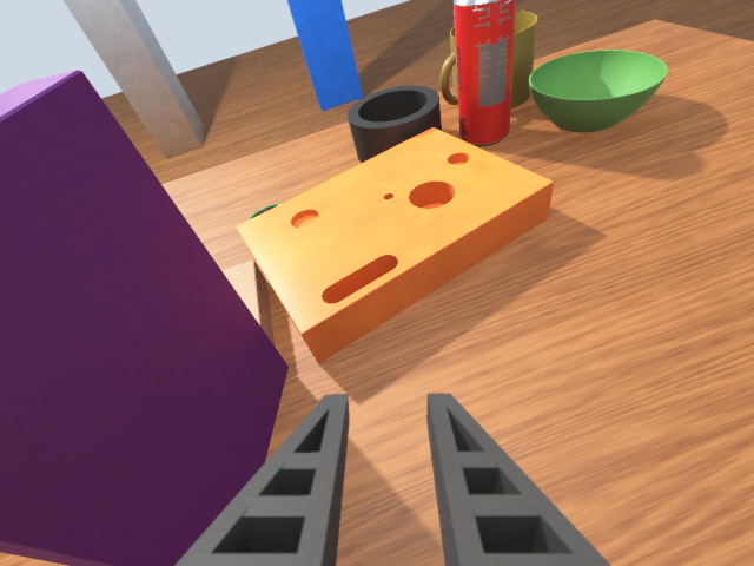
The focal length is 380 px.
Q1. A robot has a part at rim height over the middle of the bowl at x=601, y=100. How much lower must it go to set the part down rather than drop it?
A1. Approx. 38 millimeters

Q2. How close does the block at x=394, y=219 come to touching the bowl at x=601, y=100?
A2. Approx. 93 millimeters

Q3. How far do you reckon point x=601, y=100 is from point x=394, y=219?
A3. Approx. 223 millimeters

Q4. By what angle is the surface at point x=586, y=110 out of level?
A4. Approx. 70 degrees

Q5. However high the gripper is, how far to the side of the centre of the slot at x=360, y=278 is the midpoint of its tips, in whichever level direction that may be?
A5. Approx. 151 millimeters

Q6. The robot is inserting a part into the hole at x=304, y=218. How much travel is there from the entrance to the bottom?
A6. Approx. 6 millimeters

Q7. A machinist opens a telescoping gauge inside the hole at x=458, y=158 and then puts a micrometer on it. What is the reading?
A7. Approx. 20 millimeters

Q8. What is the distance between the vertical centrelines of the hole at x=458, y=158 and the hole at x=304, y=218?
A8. Approx. 145 millimeters

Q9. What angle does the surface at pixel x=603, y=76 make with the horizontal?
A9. Approx. 57 degrees

